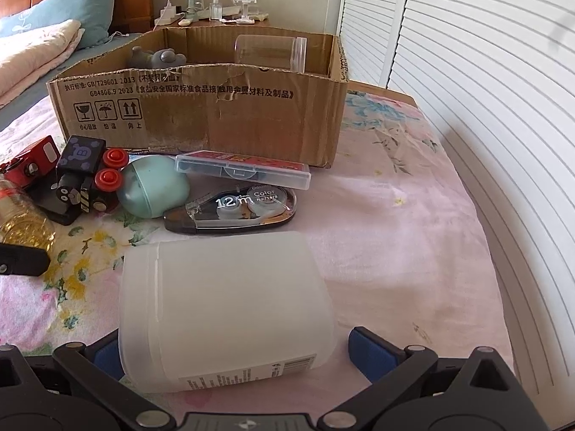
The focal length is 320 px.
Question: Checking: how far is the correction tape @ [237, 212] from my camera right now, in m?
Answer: 0.198

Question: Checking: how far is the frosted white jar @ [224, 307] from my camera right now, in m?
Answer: 0.118

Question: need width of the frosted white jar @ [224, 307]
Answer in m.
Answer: 0.083

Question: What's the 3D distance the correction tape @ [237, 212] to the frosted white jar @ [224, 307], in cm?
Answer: 9.2

